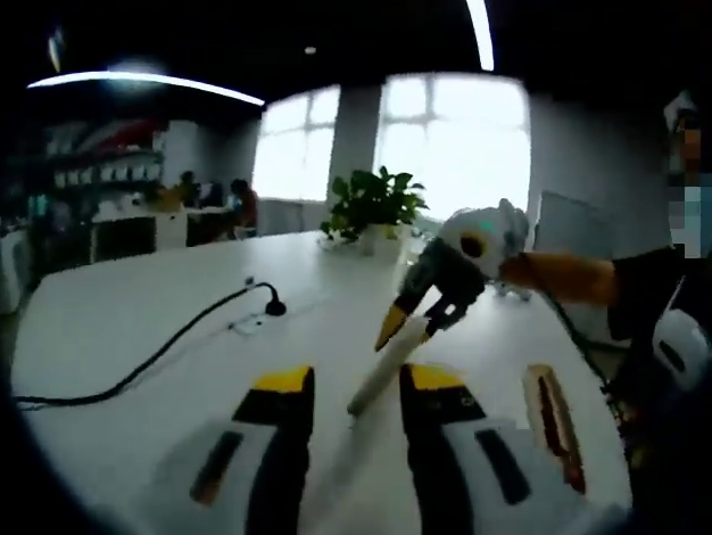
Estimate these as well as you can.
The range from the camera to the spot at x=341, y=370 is twenty-seven centimetres.
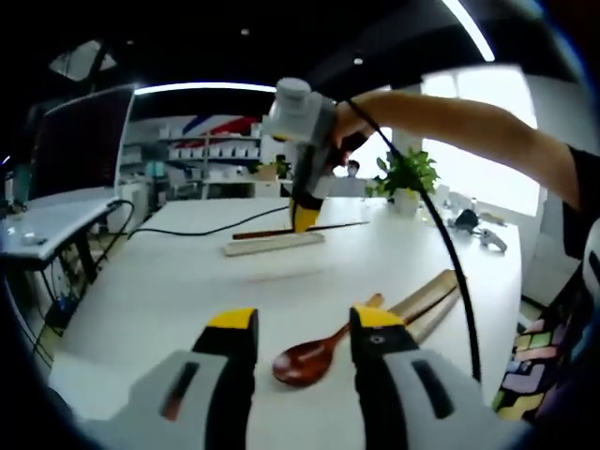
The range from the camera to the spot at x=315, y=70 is two hundred eighty-eight centimetres.
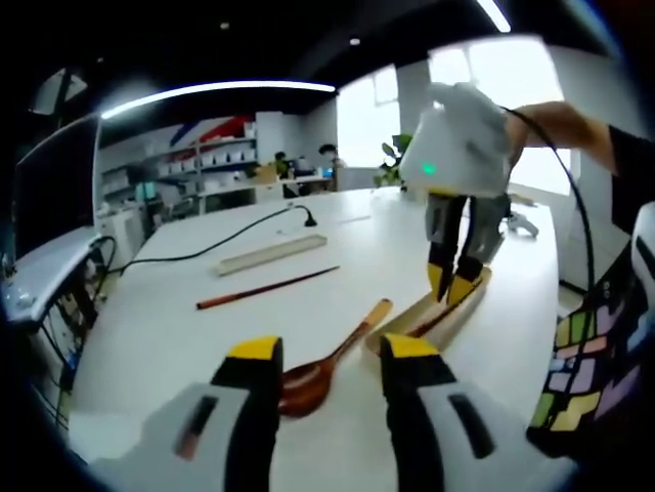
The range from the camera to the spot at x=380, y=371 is sixteen centimetres.
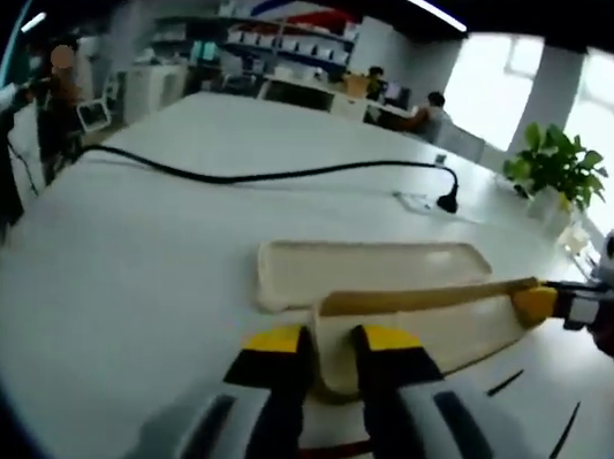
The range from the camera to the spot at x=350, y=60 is three hundred seventy-nine centimetres.
